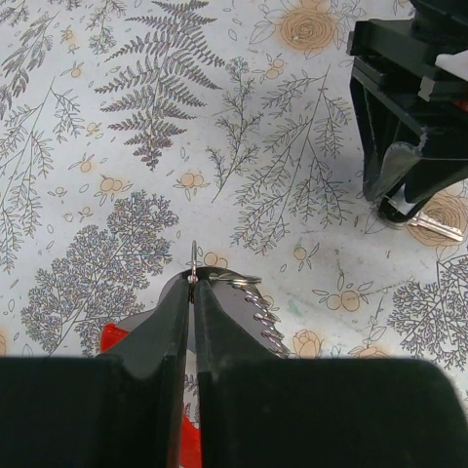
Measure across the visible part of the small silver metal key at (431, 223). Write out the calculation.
Actual span ≈ 3.1 cm
Edge pixels: (414, 217), (463, 235)
Span in pixels = sqrt((463 - 414)^2 + (235 - 217)^2) = 52 px
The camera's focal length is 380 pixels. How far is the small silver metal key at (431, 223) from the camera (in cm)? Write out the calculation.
Distance from the camera = focal length * actual span / span in pixels = 380 * 3.1 / 52 = 22.7 cm
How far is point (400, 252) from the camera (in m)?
0.236
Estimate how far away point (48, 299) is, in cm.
25.9
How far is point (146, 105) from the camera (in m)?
0.292
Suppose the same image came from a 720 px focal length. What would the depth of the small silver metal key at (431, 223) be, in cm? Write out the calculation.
Distance from the camera = focal length * actual span / span in pixels = 720 * 3.1 / 52 = 42.9 cm
